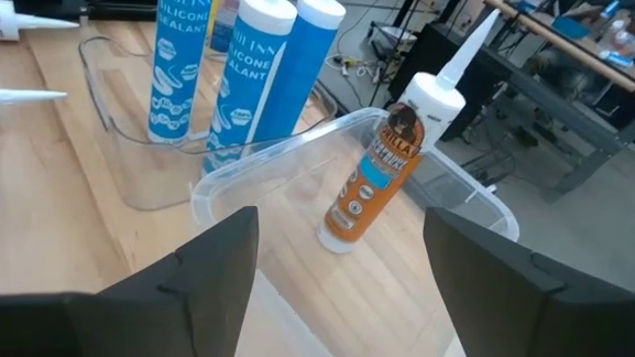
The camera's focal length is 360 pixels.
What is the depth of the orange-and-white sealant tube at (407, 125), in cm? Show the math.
Actual size ~ 4.7 cm
Endpoints: (389, 112), (432, 145)
Size in pixels = sqrt((432 - 389)**2 + (145 - 112)**2) = 54 px
Depth = focal length * actual size / size in pixels = 360 * 4.7 / 54 = 31.3 cm
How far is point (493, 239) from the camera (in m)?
0.081
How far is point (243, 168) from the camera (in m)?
0.248
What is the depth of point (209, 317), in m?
0.067
